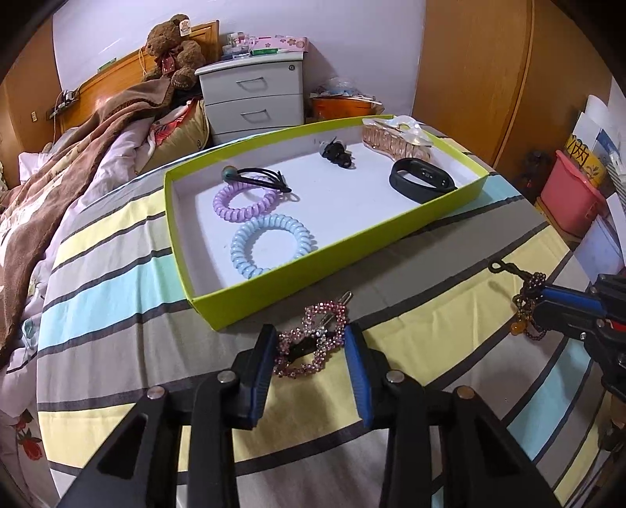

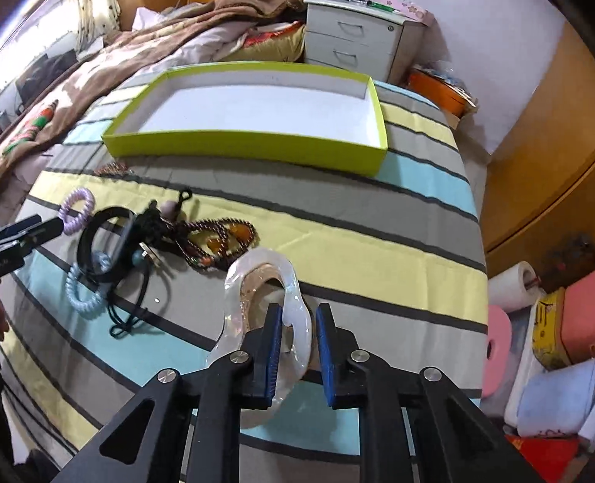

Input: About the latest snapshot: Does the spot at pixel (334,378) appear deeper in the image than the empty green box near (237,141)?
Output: No.
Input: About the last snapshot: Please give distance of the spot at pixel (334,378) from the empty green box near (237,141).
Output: 18cm.
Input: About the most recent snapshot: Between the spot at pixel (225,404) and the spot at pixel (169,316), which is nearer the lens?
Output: The spot at pixel (225,404).
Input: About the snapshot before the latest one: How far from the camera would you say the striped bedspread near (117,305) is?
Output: 13cm.
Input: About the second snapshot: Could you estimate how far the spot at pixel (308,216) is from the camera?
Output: 17cm.
